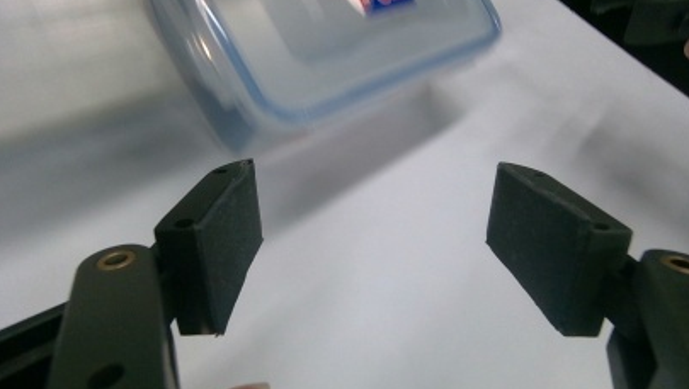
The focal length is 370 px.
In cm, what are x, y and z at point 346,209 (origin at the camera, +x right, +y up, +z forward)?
(0.1, -0.9, 20.7)

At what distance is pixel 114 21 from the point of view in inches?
8.64

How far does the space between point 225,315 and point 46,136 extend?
0.510 ft

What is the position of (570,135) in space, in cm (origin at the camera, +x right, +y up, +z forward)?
(20.1, 5.3, 32.2)

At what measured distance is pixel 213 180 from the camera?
0.298 feet

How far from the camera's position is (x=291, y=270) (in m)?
0.178

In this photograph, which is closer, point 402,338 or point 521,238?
point 521,238

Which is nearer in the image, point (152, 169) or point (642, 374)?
point (642, 374)

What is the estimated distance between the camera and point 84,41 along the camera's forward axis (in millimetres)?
204

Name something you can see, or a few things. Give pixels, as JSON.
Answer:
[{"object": "box", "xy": [313, 51]}]

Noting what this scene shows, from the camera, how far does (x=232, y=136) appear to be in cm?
21.0

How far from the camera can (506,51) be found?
1.200 feet

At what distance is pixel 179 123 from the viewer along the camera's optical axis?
204mm

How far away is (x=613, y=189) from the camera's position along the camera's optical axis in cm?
29.8

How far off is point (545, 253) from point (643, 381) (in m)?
0.030

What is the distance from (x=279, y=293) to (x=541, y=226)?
120 mm

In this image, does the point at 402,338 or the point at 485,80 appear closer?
the point at 402,338

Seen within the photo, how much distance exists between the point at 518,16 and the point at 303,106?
38.5cm
